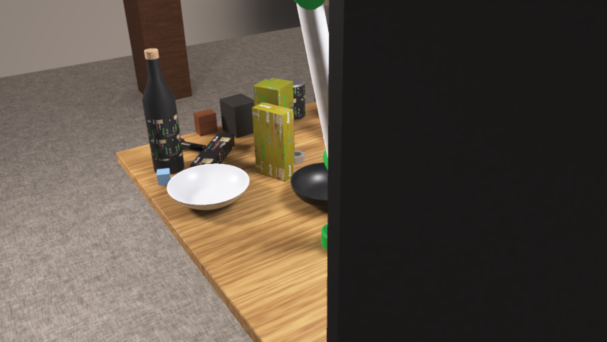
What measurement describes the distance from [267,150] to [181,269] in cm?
140.6

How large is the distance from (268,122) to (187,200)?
0.254 meters

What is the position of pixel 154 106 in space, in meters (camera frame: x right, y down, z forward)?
(-0.344, -0.148, 1.215)

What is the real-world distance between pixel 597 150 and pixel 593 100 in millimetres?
95

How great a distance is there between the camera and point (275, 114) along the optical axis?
46.79 inches

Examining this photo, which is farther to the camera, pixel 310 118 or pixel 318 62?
pixel 310 118

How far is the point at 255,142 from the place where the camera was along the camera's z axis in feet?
4.138

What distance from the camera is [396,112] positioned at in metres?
0.483

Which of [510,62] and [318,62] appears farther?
[318,62]

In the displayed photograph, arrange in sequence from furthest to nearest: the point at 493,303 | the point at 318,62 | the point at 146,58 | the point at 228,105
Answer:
the point at 228,105 → the point at 146,58 → the point at 318,62 → the point at 493,303

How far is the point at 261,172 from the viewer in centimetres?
129.1

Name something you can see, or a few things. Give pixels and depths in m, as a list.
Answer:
- block [205,122]: 1.487 m
- bowl [208,186]: 1.239 m
- nut [299,157]: 1.331 m
- bottle [161,118]: 1.230 m

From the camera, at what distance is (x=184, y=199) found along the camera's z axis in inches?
46.56

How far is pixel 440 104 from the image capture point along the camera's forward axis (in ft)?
1.681

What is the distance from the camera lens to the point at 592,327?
1.021 metres

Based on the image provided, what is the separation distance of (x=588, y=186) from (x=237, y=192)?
0.712m

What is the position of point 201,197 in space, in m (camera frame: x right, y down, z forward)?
(-0.231, 0.061, 1.196)

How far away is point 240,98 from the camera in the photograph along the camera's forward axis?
4.894 ft
